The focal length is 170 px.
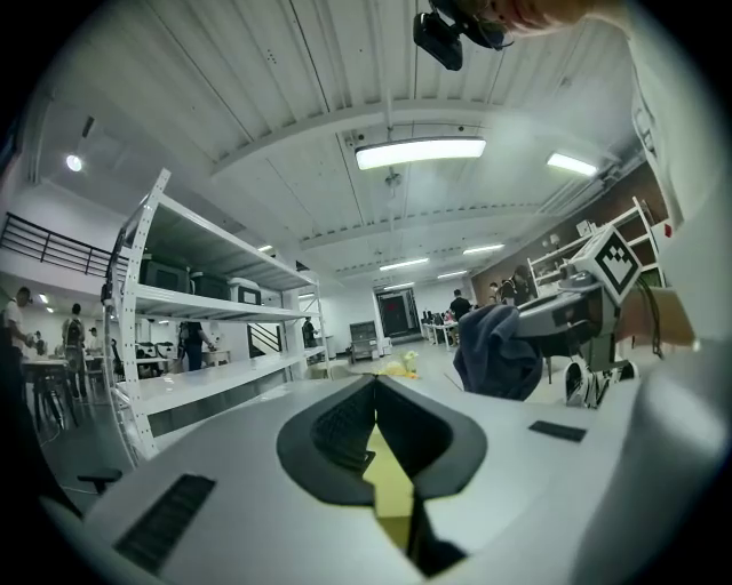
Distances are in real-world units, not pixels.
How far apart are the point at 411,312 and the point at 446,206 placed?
394.2cm

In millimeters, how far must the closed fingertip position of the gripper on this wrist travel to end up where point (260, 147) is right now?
1790

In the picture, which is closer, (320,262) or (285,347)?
(285,347)

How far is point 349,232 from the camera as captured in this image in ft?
9.558

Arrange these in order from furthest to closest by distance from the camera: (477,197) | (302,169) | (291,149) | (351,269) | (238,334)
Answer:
(351,269)
(238,334)
(477,197)
(302,169)
(291,149)

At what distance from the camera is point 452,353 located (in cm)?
407.3

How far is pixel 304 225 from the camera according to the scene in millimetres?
2573

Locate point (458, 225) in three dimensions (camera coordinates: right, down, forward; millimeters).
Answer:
(1912, -1395, 3250)

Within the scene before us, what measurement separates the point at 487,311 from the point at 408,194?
2551mm

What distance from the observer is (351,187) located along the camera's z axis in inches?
77.87

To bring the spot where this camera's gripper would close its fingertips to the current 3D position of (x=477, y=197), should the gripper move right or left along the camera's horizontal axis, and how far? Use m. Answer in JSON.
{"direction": "right", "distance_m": 1.832}

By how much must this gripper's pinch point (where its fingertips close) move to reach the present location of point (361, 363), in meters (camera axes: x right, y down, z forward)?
(-0.151, 2.022, 4.622)

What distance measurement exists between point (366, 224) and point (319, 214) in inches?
33.62

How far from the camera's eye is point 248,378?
0.830 meters

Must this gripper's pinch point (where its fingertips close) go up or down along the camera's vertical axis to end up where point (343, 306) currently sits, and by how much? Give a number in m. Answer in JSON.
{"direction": "down", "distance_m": 0.439}

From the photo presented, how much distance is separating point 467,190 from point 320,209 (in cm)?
223.4

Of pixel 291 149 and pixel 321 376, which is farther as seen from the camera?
pixel 321 376

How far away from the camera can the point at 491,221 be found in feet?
10.234

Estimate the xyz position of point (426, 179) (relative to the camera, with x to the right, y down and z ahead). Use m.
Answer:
(0.782, -1.488, 1.988)

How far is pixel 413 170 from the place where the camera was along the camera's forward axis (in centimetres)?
181.8

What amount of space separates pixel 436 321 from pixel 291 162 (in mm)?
5376

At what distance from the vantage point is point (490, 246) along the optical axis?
12.330ft

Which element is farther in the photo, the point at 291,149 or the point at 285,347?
the point at 285,347

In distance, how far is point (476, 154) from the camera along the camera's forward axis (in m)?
1.181

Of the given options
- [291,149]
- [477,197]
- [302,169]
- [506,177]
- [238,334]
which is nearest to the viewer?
[291,149]

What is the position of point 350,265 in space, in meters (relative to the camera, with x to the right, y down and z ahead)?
(-0.443, -0.711, 4.605)

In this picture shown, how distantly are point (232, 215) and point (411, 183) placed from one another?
2245 mm
